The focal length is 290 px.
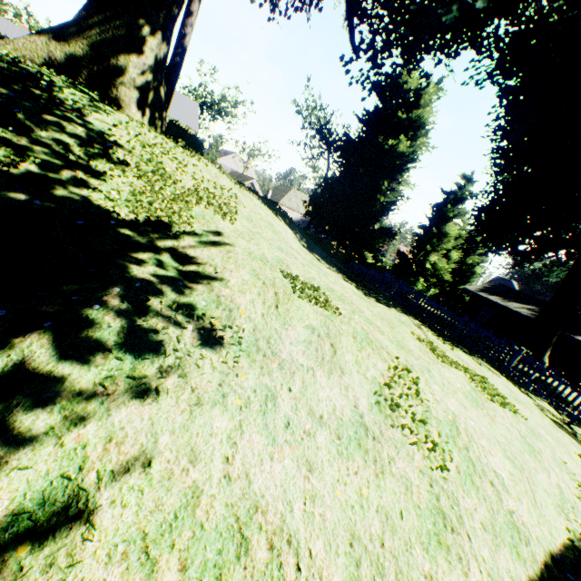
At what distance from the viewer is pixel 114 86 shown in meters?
9.04

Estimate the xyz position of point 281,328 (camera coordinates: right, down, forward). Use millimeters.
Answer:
(-149, 649, 5004)

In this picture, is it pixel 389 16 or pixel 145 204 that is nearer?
pixel 145 204

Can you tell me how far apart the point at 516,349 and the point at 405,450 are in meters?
11.1

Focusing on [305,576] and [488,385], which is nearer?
[305,576]

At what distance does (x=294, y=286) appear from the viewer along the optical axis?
19.6 feet

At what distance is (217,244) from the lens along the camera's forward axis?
631 cm

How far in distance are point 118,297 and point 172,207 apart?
3.37m

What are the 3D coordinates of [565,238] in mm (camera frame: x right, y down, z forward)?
(22377, -4254, 23672)

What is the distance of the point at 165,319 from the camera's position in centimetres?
399

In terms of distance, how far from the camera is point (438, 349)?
8.87 metres

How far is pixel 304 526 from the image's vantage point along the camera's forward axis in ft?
9.96

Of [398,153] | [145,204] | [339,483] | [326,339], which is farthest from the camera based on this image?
[398,153]

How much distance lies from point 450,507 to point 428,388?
1.89 m

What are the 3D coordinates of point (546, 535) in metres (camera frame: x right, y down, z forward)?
(4.31, 4.12, 4.89)

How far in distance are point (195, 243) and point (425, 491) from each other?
5.78m

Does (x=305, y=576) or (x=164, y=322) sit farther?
(x=164, y=322)

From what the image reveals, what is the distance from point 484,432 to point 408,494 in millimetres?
2664

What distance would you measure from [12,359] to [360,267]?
23959 mm

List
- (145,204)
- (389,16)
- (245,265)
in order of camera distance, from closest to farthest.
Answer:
(245,265) → (145,204) → (389,16)

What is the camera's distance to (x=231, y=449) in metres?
3.13

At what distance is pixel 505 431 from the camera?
621 cm

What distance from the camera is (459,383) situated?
6.79 meters
